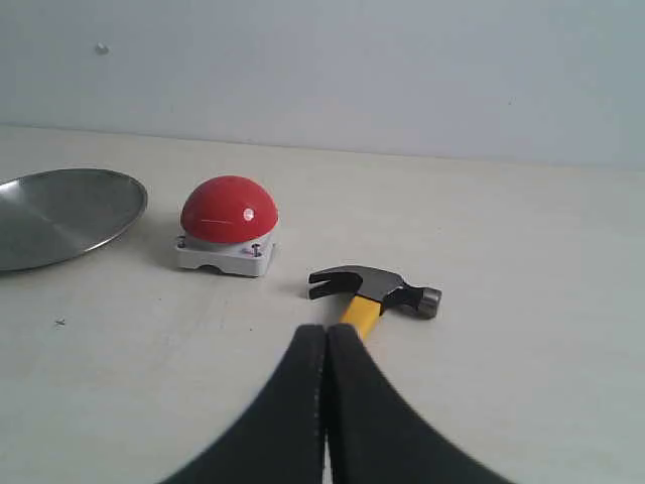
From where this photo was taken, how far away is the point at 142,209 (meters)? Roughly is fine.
0.53 meters
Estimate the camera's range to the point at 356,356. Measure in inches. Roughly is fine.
4 inches
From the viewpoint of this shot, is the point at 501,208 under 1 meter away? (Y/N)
Y
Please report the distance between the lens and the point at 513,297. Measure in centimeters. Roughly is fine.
44 centimeters
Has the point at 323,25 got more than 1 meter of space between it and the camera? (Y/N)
N
